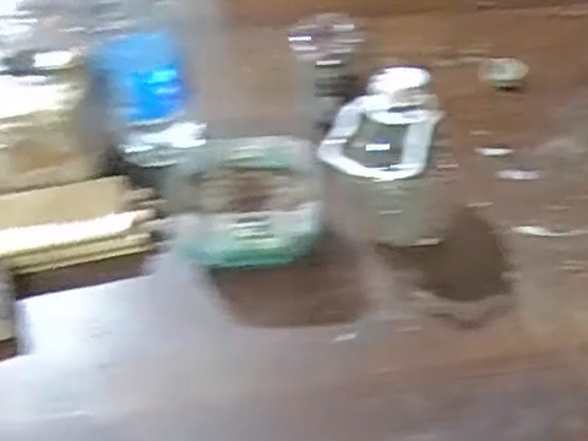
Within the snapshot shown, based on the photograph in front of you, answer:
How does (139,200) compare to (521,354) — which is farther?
(139,200)

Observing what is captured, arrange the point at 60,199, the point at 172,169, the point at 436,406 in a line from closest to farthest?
the point at 436,406 < the point at 172,169 < the point at 60,199

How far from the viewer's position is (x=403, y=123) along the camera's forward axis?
509mm

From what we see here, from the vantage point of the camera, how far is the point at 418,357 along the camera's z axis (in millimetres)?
518

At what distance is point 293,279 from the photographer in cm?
55.8

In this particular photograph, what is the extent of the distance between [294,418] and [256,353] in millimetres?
54

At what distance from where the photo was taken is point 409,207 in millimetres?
538

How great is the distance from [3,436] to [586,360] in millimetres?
397

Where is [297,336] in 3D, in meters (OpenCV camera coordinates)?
(0.003, 0.084, 0.535)

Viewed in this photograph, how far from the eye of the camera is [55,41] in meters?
0.594

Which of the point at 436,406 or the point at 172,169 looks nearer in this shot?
the point at 436,406

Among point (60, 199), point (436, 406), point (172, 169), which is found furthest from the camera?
point (60, 199)

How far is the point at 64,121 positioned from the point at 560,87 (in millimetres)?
437

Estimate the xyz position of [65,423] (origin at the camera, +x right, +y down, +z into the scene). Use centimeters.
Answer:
(-14.9, 13.4, 50.4)

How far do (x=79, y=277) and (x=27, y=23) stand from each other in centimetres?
20.4

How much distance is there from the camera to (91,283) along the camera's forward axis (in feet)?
1.858

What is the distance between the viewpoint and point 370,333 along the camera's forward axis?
0.531 meters

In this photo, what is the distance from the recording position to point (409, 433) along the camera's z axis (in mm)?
496

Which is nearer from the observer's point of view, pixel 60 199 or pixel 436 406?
pixel 436 406

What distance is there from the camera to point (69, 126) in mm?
568

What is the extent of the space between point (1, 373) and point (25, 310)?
0.046 m

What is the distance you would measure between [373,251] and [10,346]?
10.49 inches

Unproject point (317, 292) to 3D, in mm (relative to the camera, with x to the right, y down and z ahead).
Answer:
(18, 53, 551)
